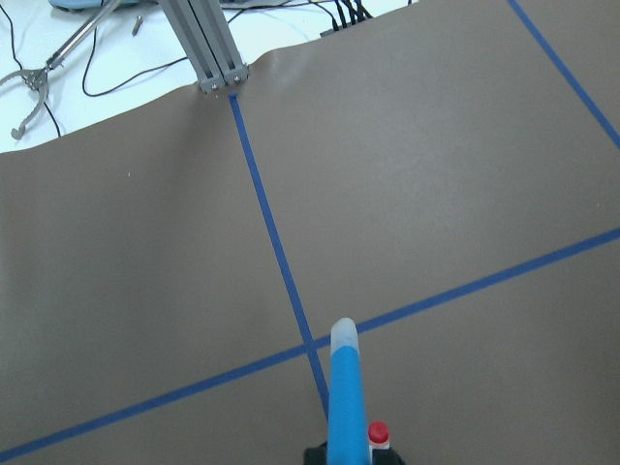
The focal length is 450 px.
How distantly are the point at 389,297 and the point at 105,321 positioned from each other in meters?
0.322

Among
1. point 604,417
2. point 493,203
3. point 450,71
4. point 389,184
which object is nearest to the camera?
point 604,417

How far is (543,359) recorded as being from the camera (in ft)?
1.369

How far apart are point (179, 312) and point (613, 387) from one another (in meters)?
0.432

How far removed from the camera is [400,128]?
0.551 m

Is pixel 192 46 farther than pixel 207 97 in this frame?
No

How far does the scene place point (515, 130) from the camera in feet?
1.712

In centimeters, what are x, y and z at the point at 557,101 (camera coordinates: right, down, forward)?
(29.3, -15.4, 52.8)

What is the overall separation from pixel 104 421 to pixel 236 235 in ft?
0.786

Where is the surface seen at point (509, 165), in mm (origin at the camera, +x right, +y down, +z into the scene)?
(225, -74, 505)

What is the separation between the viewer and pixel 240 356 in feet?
1.531

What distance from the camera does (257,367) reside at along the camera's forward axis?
459mm

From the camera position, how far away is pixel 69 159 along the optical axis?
0.622 metres

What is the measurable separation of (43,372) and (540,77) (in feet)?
2.217

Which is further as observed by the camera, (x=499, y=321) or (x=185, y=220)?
(x=185, y=220)

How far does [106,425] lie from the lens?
0.461 m

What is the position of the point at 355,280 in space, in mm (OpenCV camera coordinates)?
(48, 53, 480)

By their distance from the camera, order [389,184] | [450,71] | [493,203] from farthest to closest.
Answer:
[450,71] > [389,184] > [493,203]

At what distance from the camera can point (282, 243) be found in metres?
0.513

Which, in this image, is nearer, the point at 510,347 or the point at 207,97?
the point at 510,347

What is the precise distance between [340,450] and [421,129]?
0.455m

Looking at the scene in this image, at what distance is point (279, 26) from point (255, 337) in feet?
1.928

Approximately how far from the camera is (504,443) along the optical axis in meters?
0.395
